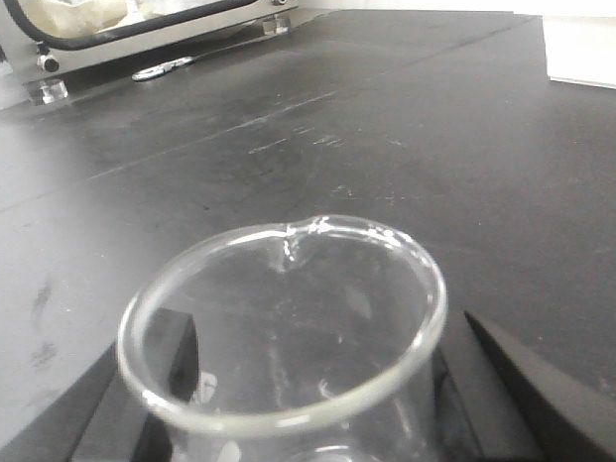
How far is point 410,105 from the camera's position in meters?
0.427

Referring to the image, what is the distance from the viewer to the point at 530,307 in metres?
0.195

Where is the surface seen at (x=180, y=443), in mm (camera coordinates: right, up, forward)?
(-21, -35, 82)

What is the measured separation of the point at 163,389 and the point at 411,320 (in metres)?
0.054

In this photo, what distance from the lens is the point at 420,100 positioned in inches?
17.03

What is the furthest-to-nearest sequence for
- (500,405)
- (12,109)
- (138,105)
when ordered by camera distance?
(12,109)
(138,105)
(500,405)

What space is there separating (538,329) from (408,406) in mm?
119

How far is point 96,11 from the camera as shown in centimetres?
68.7

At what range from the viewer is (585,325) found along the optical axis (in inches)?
7.17

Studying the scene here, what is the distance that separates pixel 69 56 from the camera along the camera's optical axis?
645 millimetres

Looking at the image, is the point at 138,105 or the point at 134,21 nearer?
the point at 138,105

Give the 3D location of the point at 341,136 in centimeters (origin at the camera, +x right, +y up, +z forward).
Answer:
(2.7, 7.7, 39.3)

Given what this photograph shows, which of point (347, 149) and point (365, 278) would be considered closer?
point (365, 278)

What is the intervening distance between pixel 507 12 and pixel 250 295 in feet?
2.201

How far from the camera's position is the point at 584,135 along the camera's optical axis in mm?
316

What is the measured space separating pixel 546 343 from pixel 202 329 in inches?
4.84

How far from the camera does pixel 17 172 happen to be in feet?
1.488

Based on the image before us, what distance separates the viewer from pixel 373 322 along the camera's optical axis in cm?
12.4

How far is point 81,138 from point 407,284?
19.12 inches

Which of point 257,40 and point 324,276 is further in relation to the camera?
point 257,40

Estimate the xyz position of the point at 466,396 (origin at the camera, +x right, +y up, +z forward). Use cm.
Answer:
(2.6, -2.7, 8.1)

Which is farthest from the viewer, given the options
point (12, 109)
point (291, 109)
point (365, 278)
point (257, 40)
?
point (257, 40)
